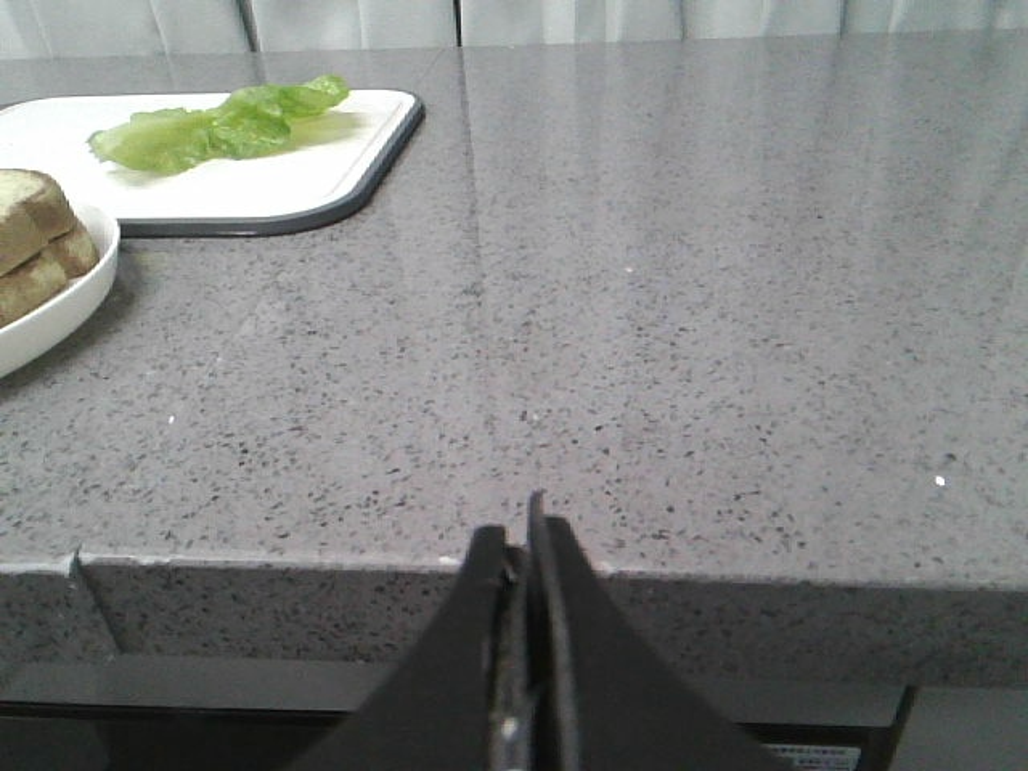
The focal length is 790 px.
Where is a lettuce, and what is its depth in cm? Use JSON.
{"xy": [251, 124], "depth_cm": 45.9}
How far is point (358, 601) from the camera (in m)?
0.202
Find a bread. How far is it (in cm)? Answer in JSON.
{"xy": [37, 216], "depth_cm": 31.5}
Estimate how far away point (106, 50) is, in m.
0.769
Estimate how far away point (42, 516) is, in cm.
21.8
